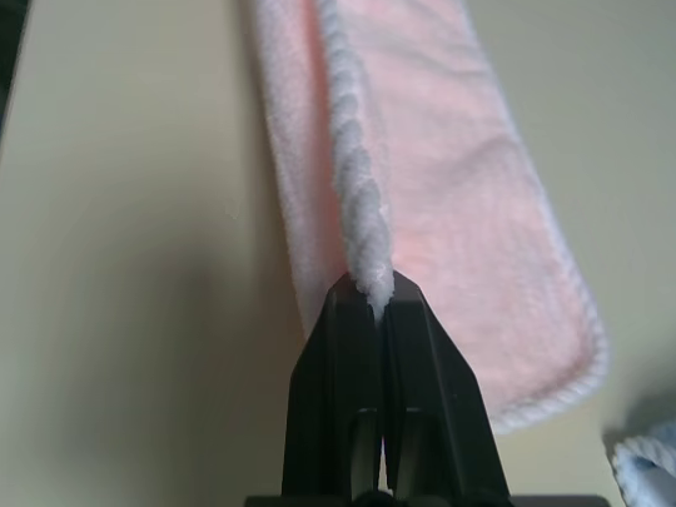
I'd like to know the distance between the surface at (409, 13) and the surface at (626, 502). Give it in cm. A rough figure will do. 28 cm.
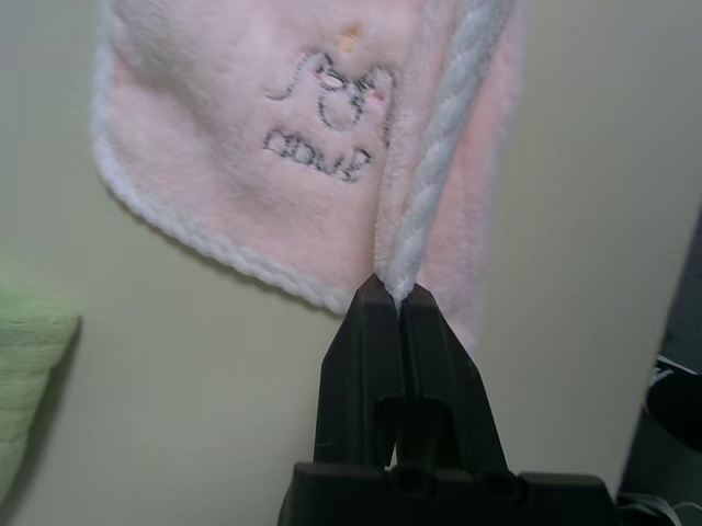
I'd like to know the distance between the surface at (519, 367) and the surface at (262, 94). Give it in cm. A rough figure will do. 17 cm.
